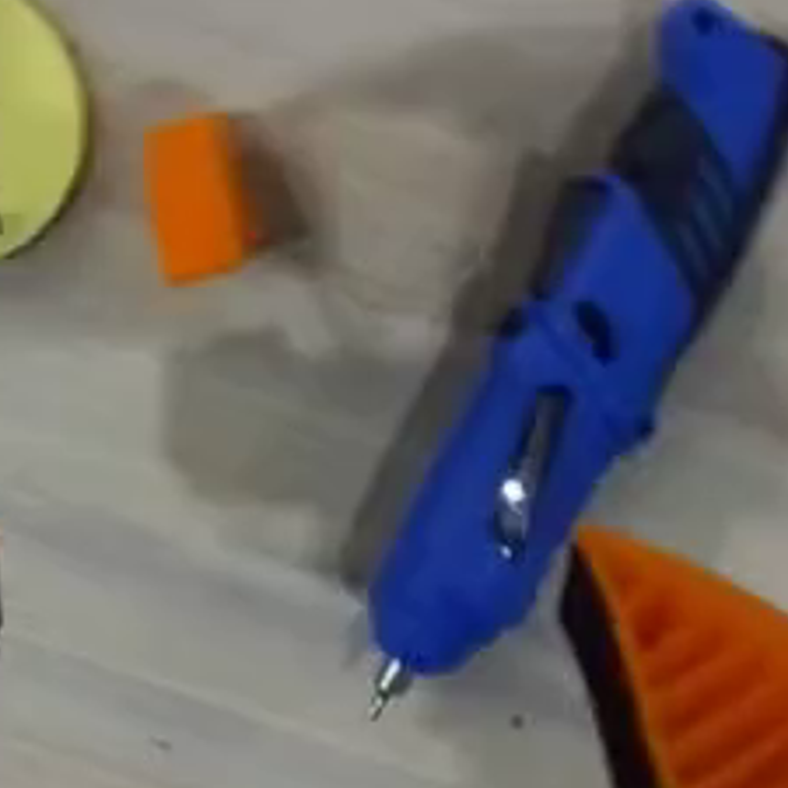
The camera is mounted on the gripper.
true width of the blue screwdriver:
4.9 centimeters.
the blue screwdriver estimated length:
20.0 centimeters.
